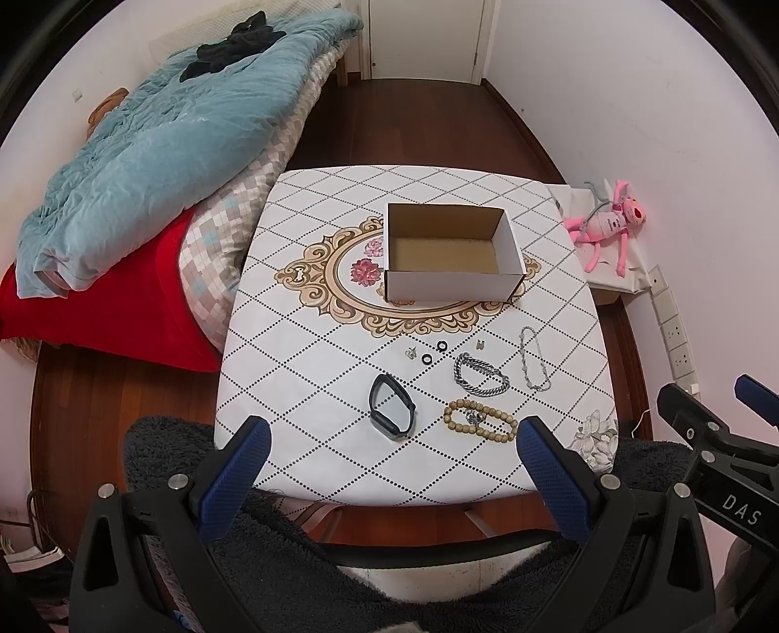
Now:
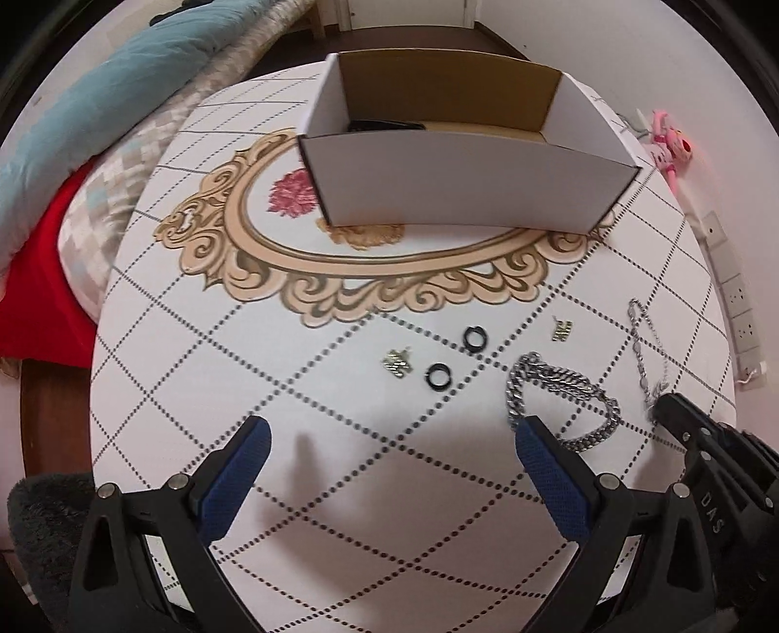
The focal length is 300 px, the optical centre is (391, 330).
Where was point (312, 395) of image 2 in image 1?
[375, 364]
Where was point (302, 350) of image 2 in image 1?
[372, 346]
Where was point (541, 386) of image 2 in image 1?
[469, 366]
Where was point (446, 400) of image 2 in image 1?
[429, 368]
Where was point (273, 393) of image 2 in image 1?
[358, 363]
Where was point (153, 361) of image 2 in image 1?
[284, 347]
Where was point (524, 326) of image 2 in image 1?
[463, 342]
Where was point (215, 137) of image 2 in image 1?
[304, 218]
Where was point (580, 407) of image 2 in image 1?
[488, 377]
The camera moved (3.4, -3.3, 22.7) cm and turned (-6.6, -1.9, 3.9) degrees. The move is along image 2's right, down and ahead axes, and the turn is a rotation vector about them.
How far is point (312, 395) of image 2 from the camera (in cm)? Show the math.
Match in image 1: (375, 364)
Lens distortion: small
Without the rotation = (375, 364) rotated by (6.6, 1.9, -3.9) degrees = (386, 330)
Parallax in x = 386 - 312 = 74 px
Pixels from centre = 386 - 391 = -5 px
Depth = (focal length · move right - pixels from centre · move ahead) / parallax = (300 · 3.4 - (-5) · 22.7) / 74 = (1020 - (-113.5)) / 74 = 1133.5 / 74 = 15.3 cm
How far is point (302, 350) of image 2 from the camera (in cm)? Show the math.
Match in image 1: (372, 346)
Lens distortion: small
Without the rotation = (372, 346) rotated by (6.6, 1.9, -3.9) degrees = (382, 312)
Parallax in x = 382 - 302 = 80 px
Pixels from centre = 382 - 391 = -9 px
Depth = (focal length · move right - pixels from centre · move ahead) / parallax = (300 · 3.4 - (-9) · 22.7) / 80 = (1020 - (-204.3)) / 80 = 1224.3 / 80 = 15.3 cm
